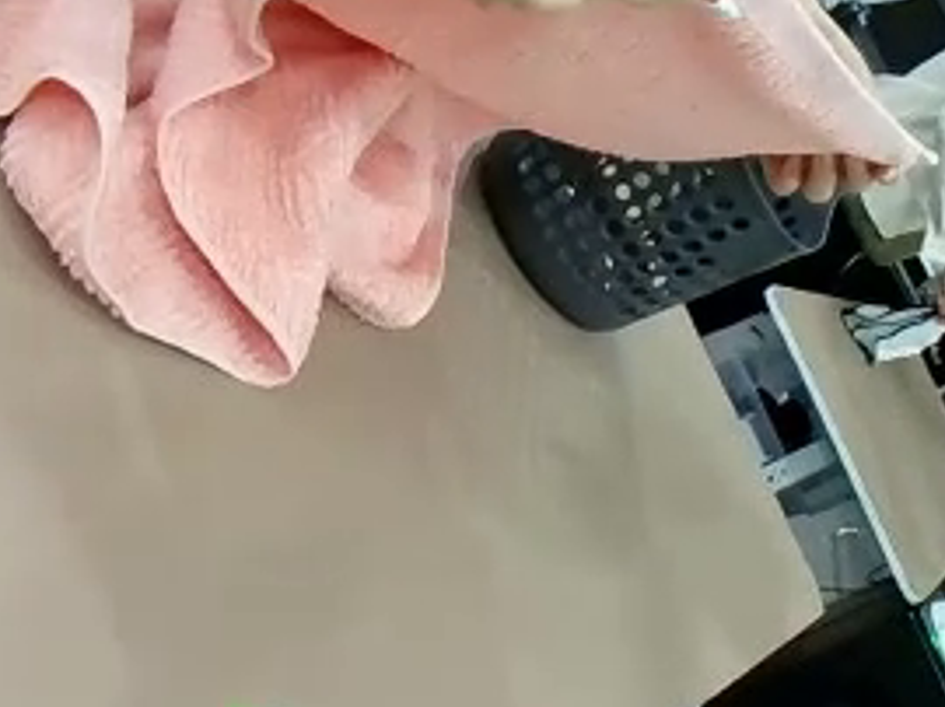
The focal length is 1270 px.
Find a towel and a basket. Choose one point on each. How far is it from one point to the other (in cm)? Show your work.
Towel: pixel (239, 124), depth ~ 63.2 cm
Basket: pixel (614, 239), depth ~ 94.4 cm
Offset across the image ~ 18.9 cm
Depth offset = 94.4 - 63.2 = 31.2 cm
Distance = sqrt(offset across the image**2 + depth offset**2) = sqrt(18.9**2 + 31.2**2) = 36.5 cm
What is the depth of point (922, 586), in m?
2.155
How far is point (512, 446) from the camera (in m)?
0.829
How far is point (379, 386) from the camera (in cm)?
72.1
